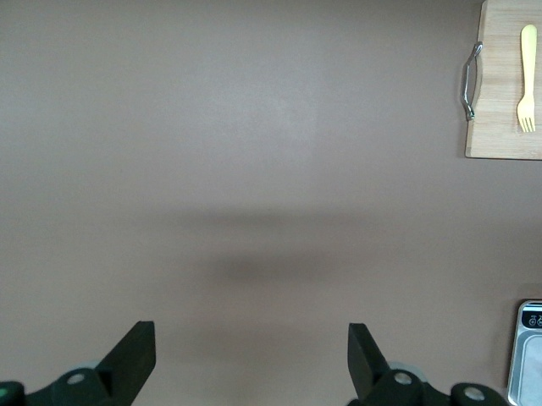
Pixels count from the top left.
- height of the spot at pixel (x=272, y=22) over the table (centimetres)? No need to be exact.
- Around 0 cm.
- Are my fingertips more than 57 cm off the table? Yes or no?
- No.
